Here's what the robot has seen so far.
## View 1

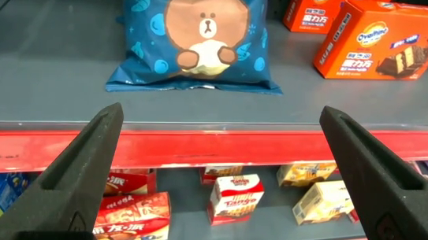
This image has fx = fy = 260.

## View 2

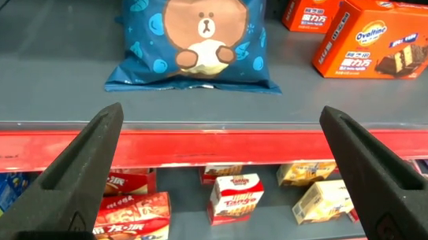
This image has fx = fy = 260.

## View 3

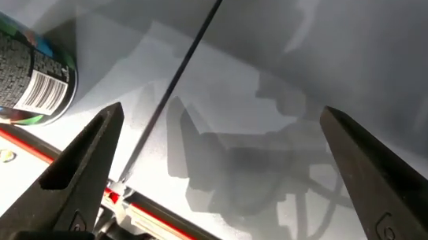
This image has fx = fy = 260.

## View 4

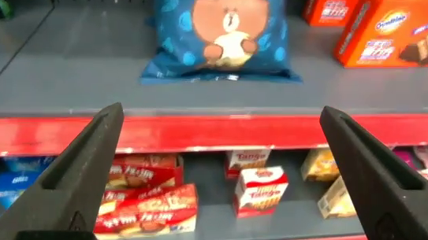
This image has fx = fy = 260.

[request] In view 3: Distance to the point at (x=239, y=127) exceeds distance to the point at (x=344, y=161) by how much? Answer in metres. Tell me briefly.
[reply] Close to 0.089 m.
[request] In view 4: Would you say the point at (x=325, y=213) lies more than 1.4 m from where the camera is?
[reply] no
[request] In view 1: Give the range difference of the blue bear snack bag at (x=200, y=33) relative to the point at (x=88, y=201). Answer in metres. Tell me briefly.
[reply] By about 0.200 m.
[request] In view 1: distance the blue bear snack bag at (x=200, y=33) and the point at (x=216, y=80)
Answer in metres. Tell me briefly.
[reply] 0.067 m or so.
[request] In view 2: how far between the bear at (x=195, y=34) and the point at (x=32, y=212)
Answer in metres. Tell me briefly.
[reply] About 0.249 m apart.
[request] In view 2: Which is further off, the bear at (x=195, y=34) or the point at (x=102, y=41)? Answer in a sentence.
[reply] The point at (x=102, y=41) is farther.
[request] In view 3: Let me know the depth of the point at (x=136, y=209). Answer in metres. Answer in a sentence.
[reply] The camera is 0.178 m from the point at (x=136, y=209).
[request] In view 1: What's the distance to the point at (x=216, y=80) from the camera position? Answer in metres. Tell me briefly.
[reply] 0.328 m or so.
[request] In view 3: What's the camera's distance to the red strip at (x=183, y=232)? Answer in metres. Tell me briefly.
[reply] 0.177 m or so.
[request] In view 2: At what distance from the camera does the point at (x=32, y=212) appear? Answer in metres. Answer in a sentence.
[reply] The depth is 0.065 m.
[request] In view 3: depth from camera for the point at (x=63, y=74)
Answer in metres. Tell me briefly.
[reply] 0.176 m, roughly.
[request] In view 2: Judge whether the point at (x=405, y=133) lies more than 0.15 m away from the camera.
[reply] yes
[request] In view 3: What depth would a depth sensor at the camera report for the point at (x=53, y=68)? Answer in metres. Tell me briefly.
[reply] Somewhere near 0.165 m.
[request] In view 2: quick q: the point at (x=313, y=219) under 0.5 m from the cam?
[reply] no
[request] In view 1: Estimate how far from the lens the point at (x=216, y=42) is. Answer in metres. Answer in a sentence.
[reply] I'd say 0.292 m.
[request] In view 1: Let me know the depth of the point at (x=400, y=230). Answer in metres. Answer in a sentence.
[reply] Its depth is about 0.076 m.
